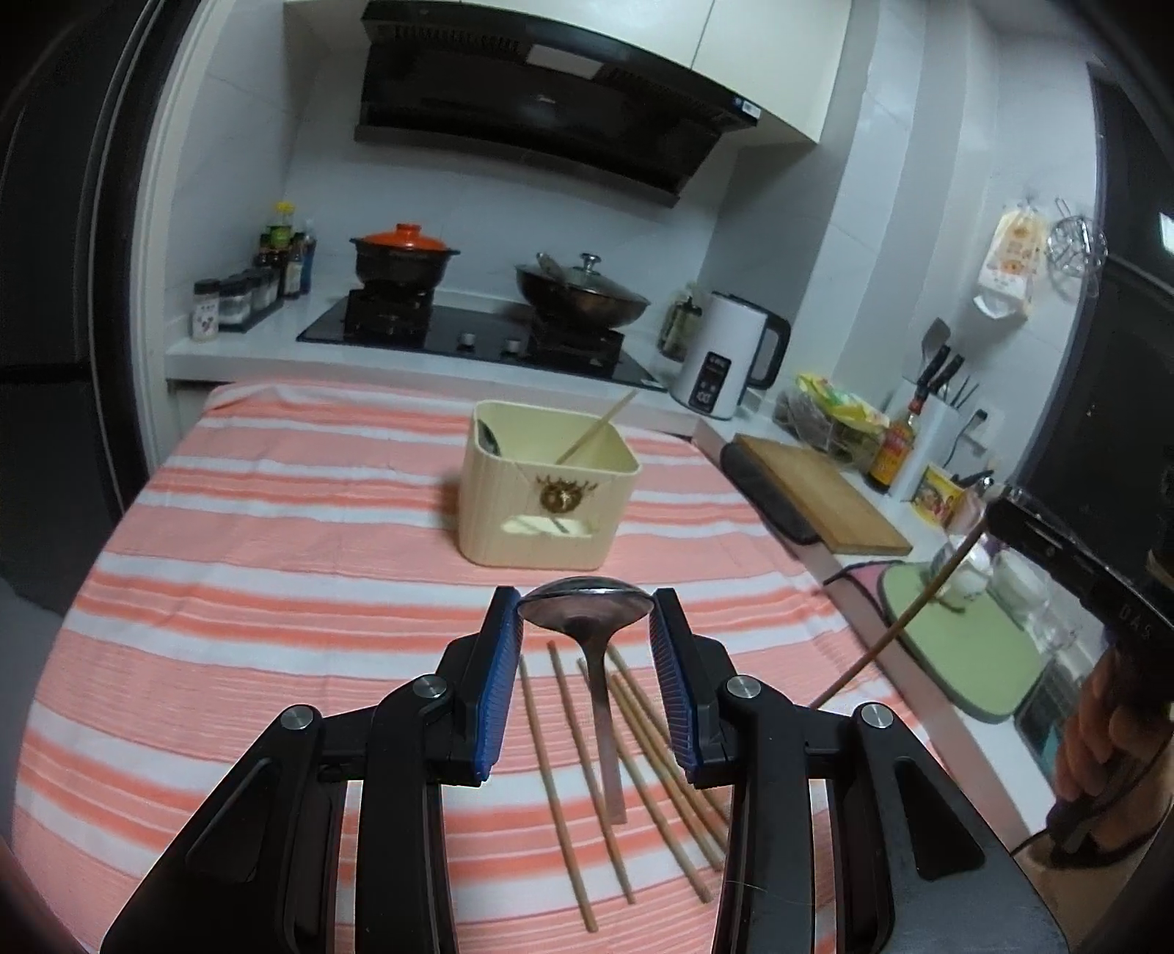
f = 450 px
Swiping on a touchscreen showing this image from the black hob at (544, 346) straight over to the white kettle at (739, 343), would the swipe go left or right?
right

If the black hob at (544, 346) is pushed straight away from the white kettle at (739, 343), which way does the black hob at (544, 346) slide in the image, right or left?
left

